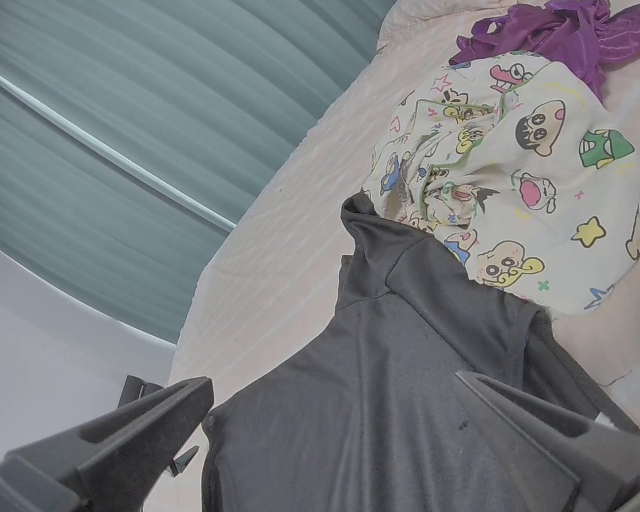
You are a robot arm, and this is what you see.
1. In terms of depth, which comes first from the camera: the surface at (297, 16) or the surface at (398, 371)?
surface at (398, 371)
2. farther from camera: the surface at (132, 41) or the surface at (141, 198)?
surface at (141, 198)
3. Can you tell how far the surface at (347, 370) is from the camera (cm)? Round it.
28
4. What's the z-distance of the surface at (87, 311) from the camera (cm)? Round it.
193
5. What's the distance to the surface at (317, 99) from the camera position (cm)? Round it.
128
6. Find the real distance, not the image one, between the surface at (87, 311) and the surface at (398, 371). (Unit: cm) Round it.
284
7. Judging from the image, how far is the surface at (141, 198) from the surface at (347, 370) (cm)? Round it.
175
